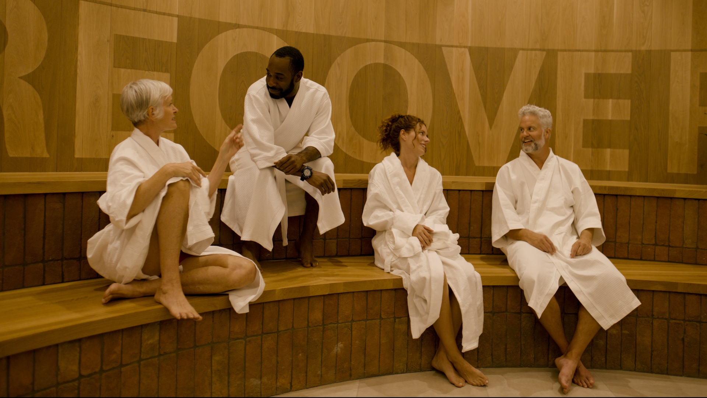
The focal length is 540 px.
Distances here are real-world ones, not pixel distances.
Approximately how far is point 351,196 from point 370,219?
1.12 ft

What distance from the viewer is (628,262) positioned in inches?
127

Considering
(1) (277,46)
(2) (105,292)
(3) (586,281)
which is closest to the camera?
(2) (105,292)

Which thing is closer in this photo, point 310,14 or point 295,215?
point 295,215

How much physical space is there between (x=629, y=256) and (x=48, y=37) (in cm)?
363

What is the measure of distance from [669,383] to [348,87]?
2.64 meters

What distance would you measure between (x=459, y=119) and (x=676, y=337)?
2031 millimetres

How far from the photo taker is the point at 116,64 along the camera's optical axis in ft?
10.6

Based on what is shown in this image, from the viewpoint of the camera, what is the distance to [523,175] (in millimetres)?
3121

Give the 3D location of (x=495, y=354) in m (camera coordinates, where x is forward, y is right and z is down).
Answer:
(2.77, 0.73, 0.80)

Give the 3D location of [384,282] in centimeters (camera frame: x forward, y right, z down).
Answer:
(262, 15, 41)

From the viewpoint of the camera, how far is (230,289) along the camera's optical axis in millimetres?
2230

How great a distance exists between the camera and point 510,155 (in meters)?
4.05

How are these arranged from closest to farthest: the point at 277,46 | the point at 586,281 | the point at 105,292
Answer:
the point at 105,292
the point at 586,281
the point at 277,46

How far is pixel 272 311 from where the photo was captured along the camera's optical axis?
2357mm

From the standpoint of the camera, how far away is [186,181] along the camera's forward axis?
2172mm

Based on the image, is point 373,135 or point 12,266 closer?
point 12,266

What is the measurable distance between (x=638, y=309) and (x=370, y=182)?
1.54 metres

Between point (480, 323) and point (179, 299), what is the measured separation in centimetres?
141

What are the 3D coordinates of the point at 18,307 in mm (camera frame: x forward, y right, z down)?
(2010, -1246, 403)

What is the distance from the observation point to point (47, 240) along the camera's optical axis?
92.7 inches

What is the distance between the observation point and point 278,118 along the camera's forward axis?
294cm
